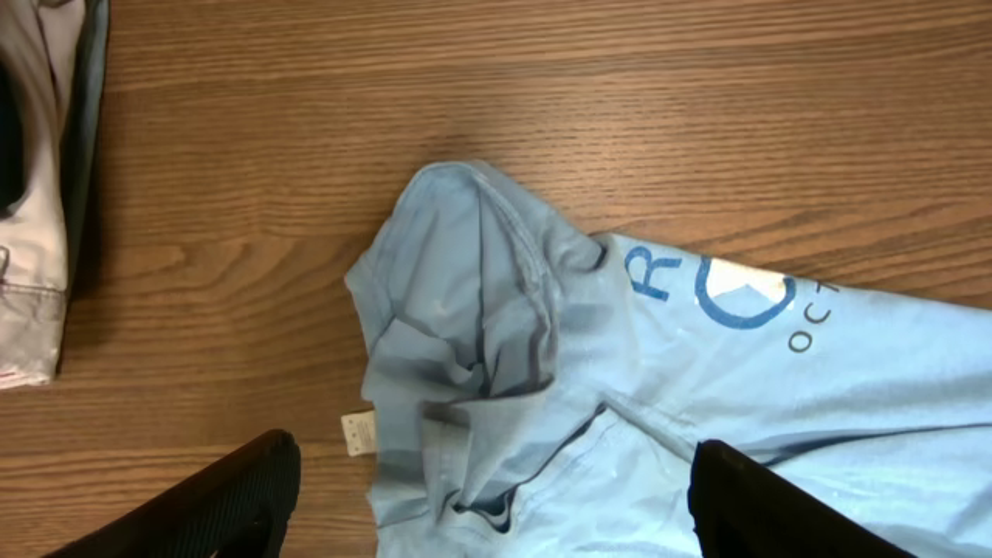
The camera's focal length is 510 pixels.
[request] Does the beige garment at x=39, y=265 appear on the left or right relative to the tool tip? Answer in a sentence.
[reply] Aligning the TCP with the beige garment at x=39, y=265 requires a shift to the left.
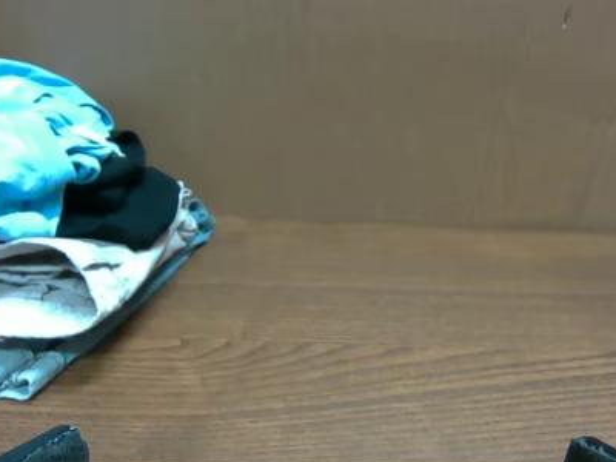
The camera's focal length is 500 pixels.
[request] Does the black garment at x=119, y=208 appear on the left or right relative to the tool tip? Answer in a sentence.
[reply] Aligning the TCP with the black garment at x=119, y=208 requires a shift to the left.
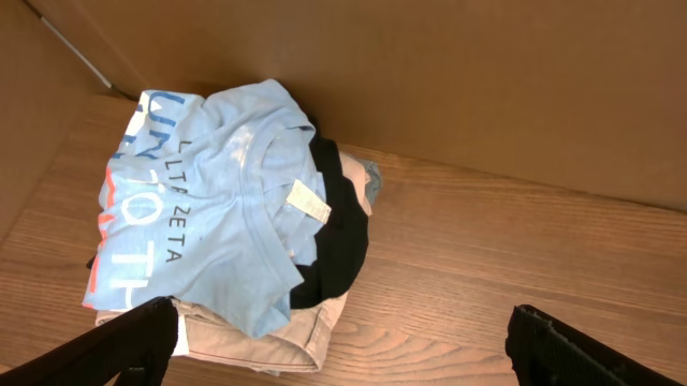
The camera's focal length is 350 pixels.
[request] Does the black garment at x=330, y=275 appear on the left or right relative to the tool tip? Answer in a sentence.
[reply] Aligning the TCP with the black garment at x=330, y=275 requires a shift to the left.
